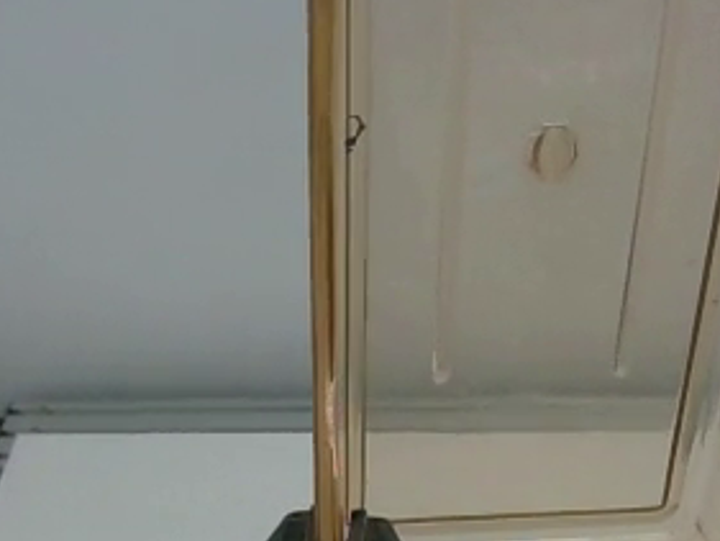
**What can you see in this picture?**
A glossy brown vertical strip, a beige molded panel, a grey surface, a white surface, dark gripper tips

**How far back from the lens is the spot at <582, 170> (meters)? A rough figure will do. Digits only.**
0.16

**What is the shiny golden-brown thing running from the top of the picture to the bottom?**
It looks like a glossy upright edge or strip, though I can't tell exactly what it belongs to.

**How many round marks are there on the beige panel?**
There is one round mark on the beige panel.

